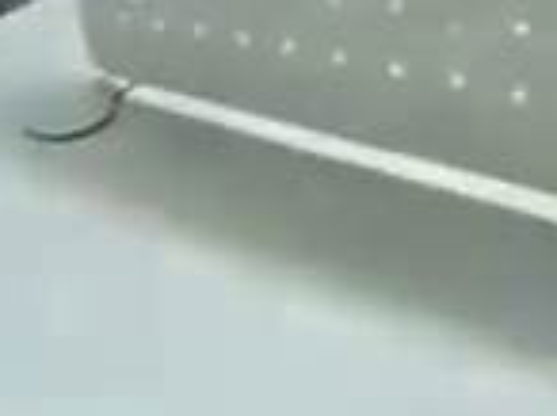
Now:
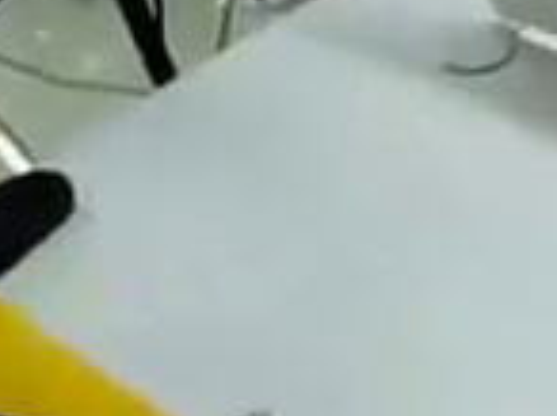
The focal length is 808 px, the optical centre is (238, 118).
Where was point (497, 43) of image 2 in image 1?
[96, 104]
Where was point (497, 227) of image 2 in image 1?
[51, 337]
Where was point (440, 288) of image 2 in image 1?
out of view
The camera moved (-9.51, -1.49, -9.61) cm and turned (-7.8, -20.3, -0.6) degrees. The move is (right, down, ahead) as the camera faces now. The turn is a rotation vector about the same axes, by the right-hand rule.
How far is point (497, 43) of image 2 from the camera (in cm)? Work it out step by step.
In image 1: (96, 104)
Lens distortion: too large to triangulate
Depth ~ 51.9 cm
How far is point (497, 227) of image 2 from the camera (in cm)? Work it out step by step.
In image 1: (51, 337)
Lens distortion: too large to triangulate
Depth ~ 38.5 cm
